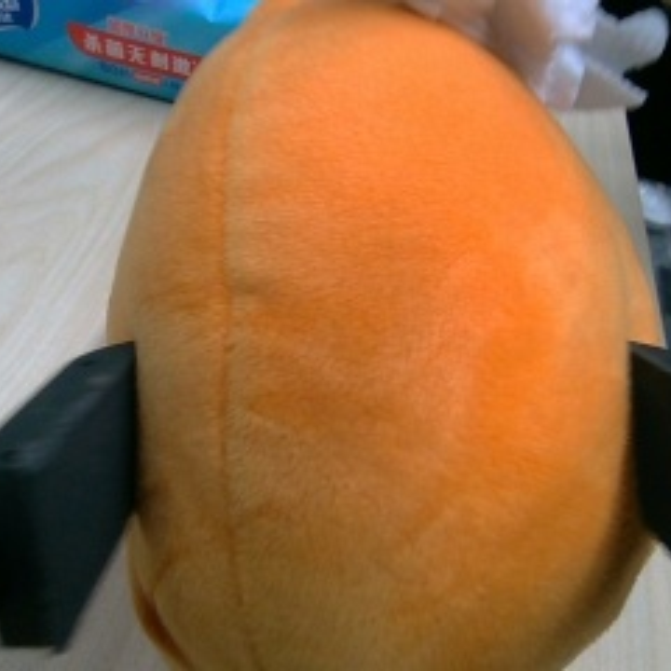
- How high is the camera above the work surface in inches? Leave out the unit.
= 6
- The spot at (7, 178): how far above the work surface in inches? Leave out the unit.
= 0
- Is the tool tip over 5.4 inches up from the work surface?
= no
